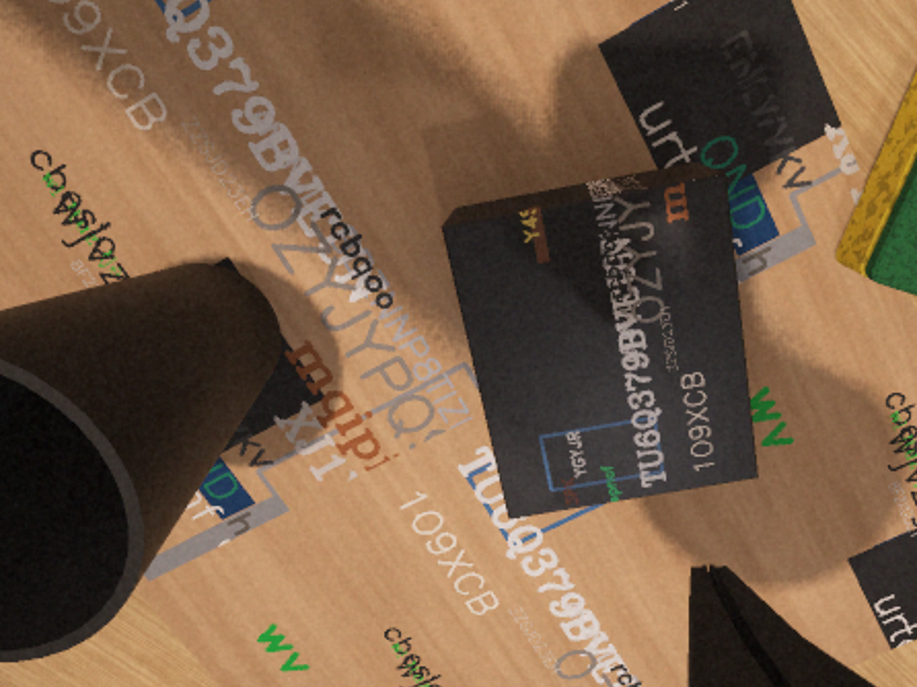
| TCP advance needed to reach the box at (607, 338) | 6.5 cm |
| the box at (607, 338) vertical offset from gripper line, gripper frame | 3.3 cm up |
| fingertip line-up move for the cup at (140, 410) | 12.0 cm left, 3.7 cm up |
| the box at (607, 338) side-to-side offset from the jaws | 1.6 cm left |
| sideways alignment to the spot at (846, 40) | 6.0 cm right |
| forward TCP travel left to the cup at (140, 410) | 0.8 cm |
